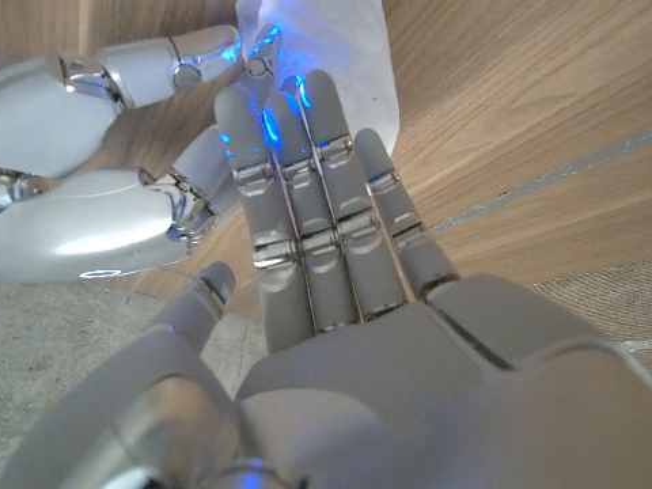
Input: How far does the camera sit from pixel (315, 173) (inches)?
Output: 4.7 in
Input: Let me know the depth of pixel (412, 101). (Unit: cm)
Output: 22.9 cm
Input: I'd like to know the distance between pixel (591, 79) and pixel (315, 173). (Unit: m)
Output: 0.213 m
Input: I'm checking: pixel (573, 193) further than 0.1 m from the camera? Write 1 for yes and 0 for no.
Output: 1
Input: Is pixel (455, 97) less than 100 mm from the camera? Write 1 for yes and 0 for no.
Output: 0
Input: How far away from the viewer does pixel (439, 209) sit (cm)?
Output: 35.0 cm
